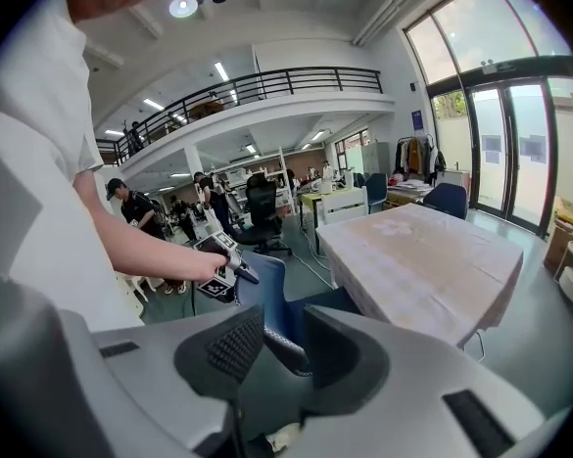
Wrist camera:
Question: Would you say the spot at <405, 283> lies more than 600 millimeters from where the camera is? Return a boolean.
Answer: False

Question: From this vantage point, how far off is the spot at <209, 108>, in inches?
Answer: It's roughly 119.8 inches from the lens.

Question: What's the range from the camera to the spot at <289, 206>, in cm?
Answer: That's 389.0 centimeters.

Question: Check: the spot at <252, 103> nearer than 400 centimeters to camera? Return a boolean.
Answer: True

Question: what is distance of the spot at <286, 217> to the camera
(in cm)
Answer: Estimated at 379.9 centimeters.

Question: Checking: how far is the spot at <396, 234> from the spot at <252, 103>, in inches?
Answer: 144.5 inches or so.

